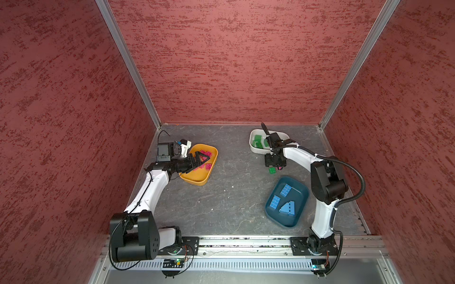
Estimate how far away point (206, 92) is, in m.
1.073
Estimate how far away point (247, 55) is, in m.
0.896
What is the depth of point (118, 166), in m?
0.841
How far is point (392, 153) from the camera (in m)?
0.732
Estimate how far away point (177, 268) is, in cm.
73.0
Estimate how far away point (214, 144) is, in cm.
113.4
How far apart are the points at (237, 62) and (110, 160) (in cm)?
78.9
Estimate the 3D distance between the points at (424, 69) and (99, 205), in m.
1.355
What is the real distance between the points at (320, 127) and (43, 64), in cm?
144.0
